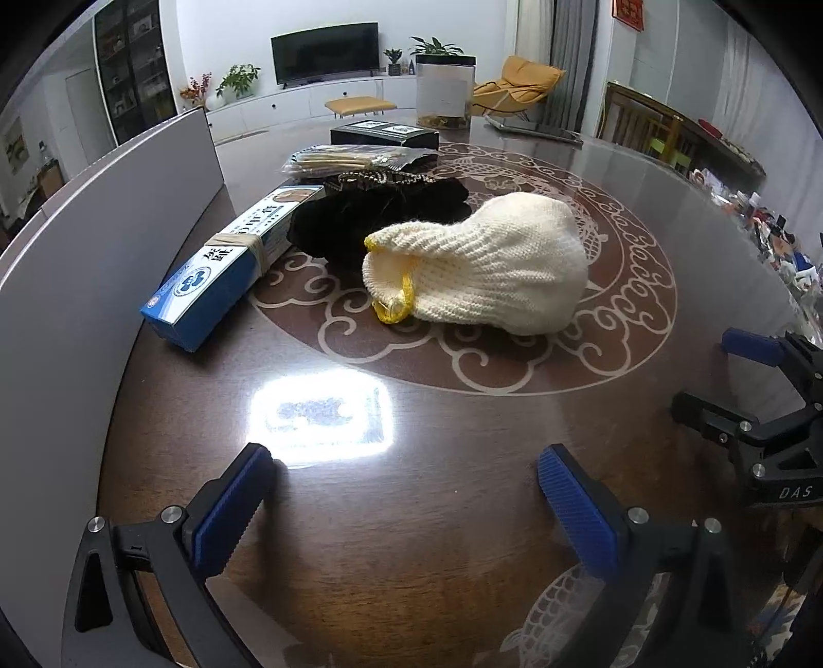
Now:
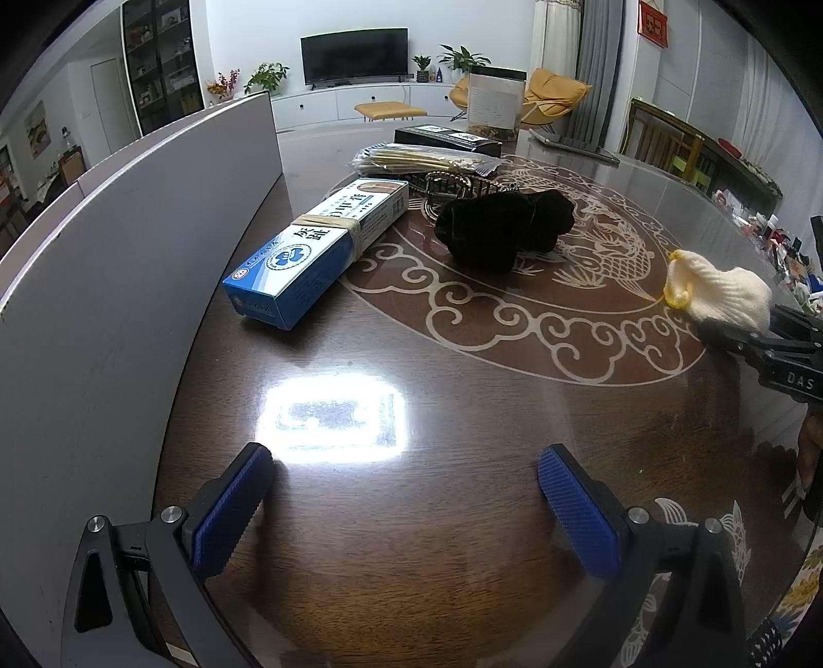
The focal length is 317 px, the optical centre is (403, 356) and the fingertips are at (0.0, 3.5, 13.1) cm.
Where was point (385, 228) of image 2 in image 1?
[296, 238]
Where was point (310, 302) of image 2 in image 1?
[212, 324]
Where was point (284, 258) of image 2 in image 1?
[188, 283]
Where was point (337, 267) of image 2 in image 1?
[239, 285]
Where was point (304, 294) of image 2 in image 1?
[203, 317]
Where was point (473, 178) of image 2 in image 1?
[389, 173]
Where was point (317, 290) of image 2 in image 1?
[217, 311]
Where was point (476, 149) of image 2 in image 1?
[405, 141]
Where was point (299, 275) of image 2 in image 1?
[195, 300]
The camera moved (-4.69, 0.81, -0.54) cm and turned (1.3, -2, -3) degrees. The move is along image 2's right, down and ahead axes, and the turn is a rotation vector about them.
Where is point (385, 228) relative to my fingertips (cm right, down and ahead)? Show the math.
In image 1: (296, 238)
Lens distortion: too large to triangulate
Depth ≈ 19.8 cm
Right of the camera ≈ -1.3 cm
Down from the camera ≈ -8.5 cm
From the fingertips = (right, down, depth) - fingertips = (-1.3, -8.5, 19.8) - (0.0, 3.5, 13.1) = (-1.3, -12.0, 6.7) cm
Between the fingers? no
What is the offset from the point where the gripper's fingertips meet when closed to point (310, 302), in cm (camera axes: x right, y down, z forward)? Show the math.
In image 1: (212, 324)
Lens distortion: too large to triangulate
Depth ≈ 15.4 cm
Right of the camera ≈ -4.7 cm
Down from the camera ≈ -2.7 cm
From the fingertips = (right, down, depth) - fingertips = (-4.7, -2.7, 15.4) - (0.0, 3.5, 13.1) = (-4.7, -6.2, 2.3) cm
Between the fingers? no
